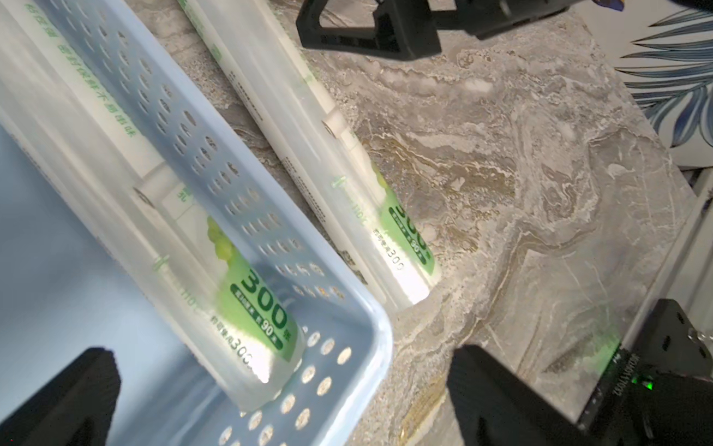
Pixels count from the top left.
> Okay, the surface at (12, 397) versus the surface at (634, 277): which one's closer to the camera?
surface at (12, 397)
> Give the depth of the surface at (255, 327) relative to the camera. (Unit: centimetres) A rough figure will do.
18
> Please tell me whether the surface at (378, 281) or the surface at (285, 136) is farther from the camera.
surface at (378, 281)
